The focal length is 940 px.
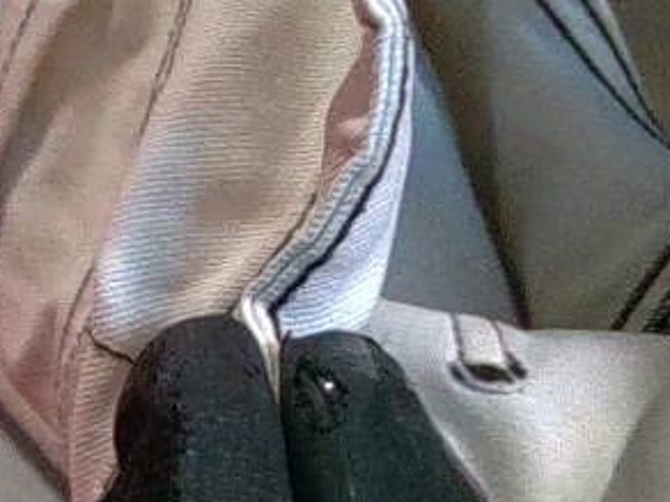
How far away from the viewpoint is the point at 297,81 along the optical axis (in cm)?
10.9

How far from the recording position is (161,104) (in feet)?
0.372

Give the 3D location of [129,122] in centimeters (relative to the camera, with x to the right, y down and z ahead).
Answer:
(-3.3, -2.0, 14.5)

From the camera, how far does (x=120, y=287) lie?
0.357ft

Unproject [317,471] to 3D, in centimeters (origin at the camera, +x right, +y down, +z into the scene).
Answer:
(-0.1, 1.6, 6.8)

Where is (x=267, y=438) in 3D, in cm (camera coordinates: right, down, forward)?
(-0.5, 1.5, 7.1)

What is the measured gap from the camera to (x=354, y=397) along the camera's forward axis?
75 millimetres

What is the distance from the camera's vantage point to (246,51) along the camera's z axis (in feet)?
0.364

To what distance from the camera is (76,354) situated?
11.9cm

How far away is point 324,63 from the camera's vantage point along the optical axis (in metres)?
0.109

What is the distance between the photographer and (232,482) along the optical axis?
0.065m

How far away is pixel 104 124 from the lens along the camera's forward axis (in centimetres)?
15.0

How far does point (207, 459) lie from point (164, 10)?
9.3 cm

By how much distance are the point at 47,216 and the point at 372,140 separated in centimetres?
7.6
